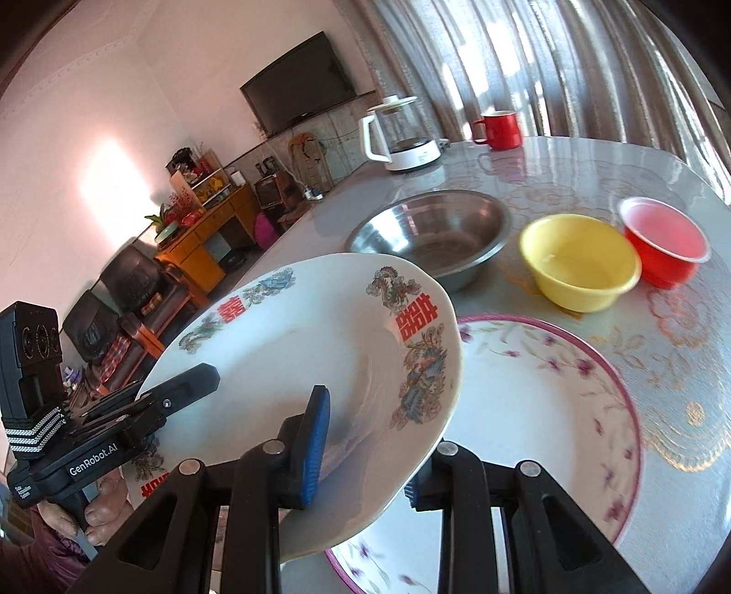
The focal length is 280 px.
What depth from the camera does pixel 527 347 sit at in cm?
16.5

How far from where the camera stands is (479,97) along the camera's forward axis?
1137mm

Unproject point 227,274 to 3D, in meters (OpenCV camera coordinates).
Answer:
(-1.425, -0.472, 2.783)

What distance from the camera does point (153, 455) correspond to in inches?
5.27

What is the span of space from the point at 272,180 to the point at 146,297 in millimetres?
1661

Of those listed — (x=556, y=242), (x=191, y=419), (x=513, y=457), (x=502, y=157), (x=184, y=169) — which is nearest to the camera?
(x=513, y=457)

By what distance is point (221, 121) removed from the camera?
208.8 centimetres

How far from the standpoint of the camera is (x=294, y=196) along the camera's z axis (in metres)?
2.37

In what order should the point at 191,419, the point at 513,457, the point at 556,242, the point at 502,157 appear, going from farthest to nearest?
the point at 502,157, the point at 556,242, the point at 191,419, the point at 513,457

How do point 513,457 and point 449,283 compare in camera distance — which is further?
point 449,283

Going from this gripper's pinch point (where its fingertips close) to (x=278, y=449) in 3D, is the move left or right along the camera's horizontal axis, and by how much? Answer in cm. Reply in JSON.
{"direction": "left", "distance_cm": 2.6}

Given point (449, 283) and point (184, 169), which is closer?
point (449, 283)

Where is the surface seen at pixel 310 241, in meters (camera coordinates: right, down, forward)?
(-0.086, -0.138, 0.483)

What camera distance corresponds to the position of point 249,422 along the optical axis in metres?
0.15

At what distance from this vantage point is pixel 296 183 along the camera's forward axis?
7.594 feet

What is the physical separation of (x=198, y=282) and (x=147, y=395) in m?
2.68

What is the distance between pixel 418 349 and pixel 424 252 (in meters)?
0.22

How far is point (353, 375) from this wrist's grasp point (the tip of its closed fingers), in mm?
14

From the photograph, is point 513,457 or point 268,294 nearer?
point 513,457

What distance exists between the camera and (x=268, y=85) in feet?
5.33

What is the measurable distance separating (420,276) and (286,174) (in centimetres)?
259.6

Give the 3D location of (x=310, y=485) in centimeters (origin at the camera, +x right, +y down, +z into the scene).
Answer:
(-1.4, 4.7, 6.9)

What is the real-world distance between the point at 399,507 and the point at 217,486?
0.12 metres

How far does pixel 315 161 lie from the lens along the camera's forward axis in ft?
6.74

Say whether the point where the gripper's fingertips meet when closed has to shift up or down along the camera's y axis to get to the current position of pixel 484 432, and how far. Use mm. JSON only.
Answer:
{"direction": "down", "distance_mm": 33}

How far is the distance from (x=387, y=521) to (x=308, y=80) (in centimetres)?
238.1

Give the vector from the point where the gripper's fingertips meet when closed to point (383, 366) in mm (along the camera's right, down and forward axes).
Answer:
(10, -14, 1)
